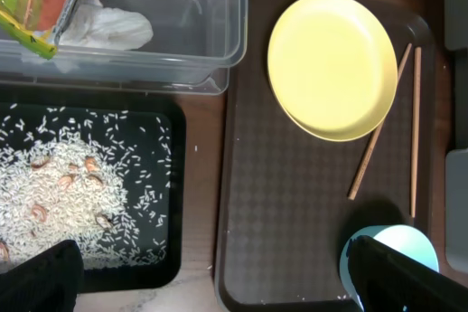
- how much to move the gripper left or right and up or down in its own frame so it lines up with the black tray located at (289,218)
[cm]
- right 9.5 centimetres / down 16.3 centimetres
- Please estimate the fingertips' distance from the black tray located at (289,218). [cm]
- 28.7 centimetres
